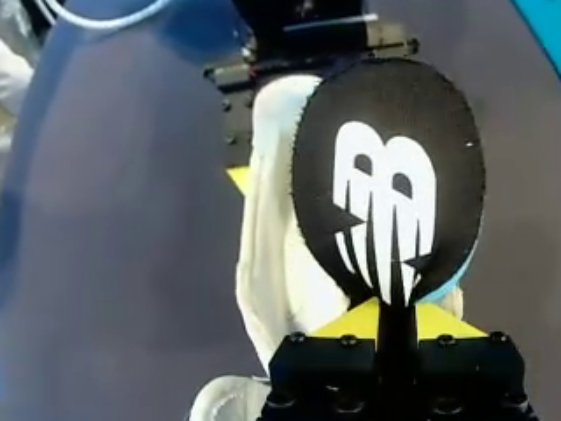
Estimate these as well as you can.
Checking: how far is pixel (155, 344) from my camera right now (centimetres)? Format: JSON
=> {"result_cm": 26.2}
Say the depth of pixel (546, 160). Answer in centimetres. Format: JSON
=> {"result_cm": 22.0}
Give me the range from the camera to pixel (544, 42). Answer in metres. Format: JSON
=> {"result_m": 0.246}
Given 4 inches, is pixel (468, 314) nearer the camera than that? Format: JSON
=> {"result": false}
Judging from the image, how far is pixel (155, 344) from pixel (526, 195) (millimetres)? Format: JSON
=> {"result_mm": 298}
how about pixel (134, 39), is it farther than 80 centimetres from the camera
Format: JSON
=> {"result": false}
